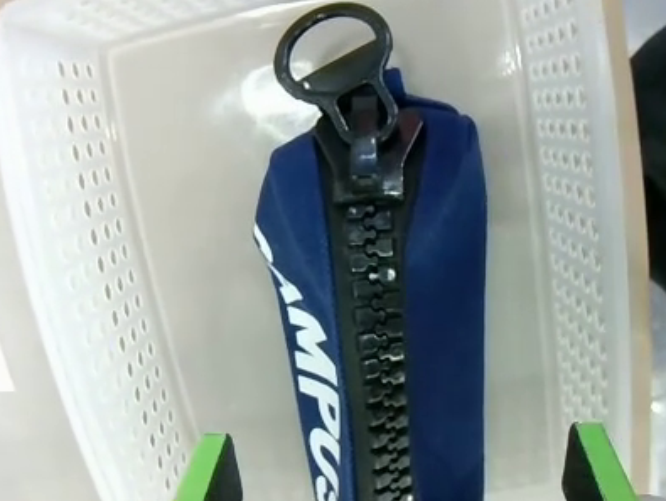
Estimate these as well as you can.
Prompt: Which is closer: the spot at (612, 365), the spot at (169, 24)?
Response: the spot at (612, 365)

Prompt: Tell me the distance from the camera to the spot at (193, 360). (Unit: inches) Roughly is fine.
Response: around 12 inches

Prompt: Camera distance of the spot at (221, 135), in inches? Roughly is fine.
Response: around 11 inches

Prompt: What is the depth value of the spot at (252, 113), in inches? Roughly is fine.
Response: around 10 inches

